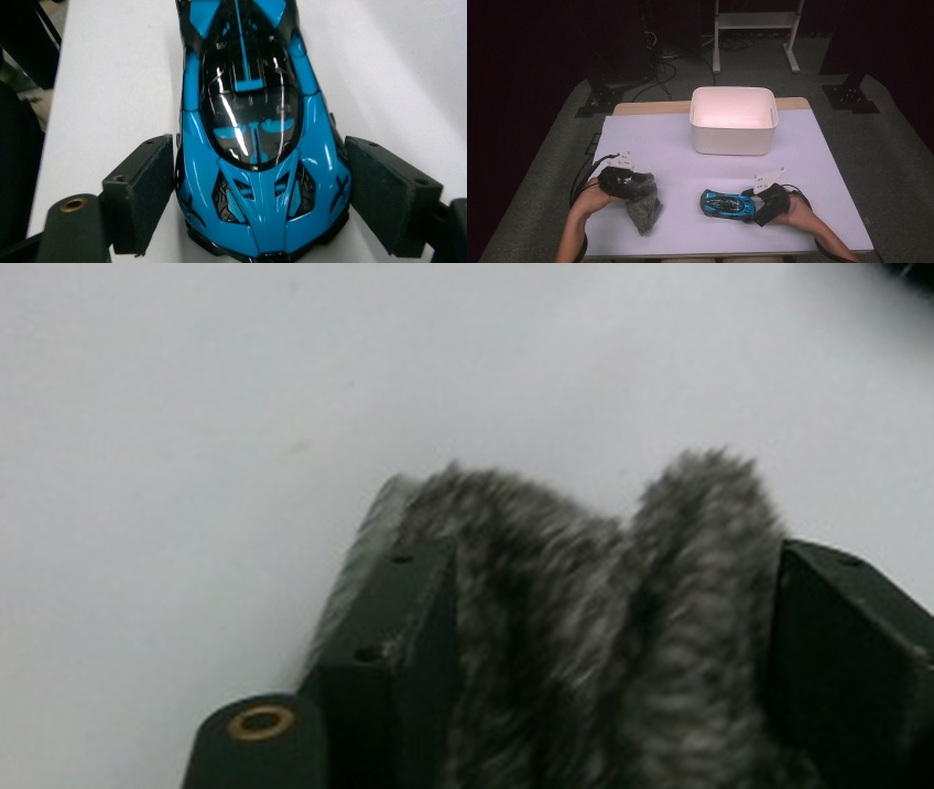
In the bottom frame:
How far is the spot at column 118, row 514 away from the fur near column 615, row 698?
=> 0.138 meters
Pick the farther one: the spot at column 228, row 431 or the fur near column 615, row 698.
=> the spot at column 228, row 431
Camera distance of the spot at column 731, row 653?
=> 0.097 meters
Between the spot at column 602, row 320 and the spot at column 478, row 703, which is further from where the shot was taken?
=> the spot at column 602, row 320
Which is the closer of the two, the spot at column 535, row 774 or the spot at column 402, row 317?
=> the spot at column 535, row 774
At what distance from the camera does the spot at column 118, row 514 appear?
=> 0.187 meters
